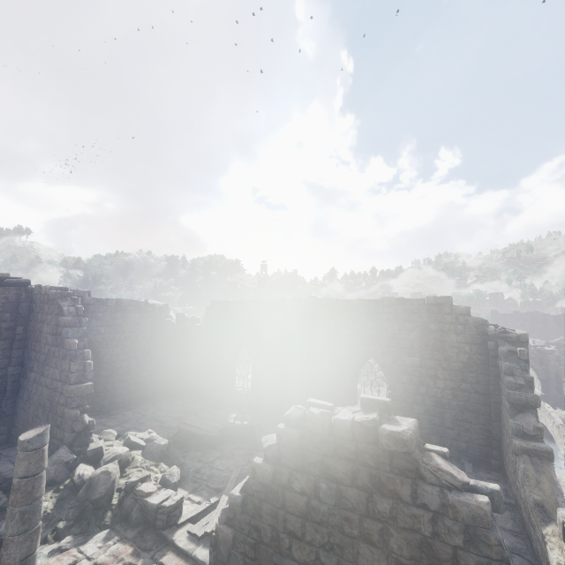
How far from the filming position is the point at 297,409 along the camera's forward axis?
6.07 meters

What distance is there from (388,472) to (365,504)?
0.75 m

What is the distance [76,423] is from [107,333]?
7.26 meters

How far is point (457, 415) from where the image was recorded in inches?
487

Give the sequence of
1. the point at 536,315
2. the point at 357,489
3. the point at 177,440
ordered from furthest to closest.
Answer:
1. the point at 536,315
2. the point at 177,440
3. the point at 357,489

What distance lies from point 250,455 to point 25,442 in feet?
27.0

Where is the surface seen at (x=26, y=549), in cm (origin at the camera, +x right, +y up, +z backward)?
(-506, -529, -559)

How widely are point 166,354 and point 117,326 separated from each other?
4.16m

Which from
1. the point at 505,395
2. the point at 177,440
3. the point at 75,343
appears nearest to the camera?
the point at 505,395

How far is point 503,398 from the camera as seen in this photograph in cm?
1034

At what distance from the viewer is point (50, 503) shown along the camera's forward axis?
319 inches

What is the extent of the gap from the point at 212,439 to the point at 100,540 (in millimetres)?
6156

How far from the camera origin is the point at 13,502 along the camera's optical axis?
18.3ft

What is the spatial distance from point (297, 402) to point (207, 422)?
4.82 metres

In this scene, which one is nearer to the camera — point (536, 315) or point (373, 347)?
point (373, 347)

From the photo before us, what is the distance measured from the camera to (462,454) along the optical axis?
12.1m

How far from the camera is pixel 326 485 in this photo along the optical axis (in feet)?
17.6

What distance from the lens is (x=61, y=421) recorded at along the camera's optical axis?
10.6 meters

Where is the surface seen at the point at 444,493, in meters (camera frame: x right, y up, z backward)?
(2.57, -3.35, -4.48)

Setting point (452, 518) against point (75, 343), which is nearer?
point (452, 518)

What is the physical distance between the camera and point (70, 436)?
10.0 meters

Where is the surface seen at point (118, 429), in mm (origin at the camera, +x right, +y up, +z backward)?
(-8238, -7394, -14211)

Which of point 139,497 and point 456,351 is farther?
point 456,351
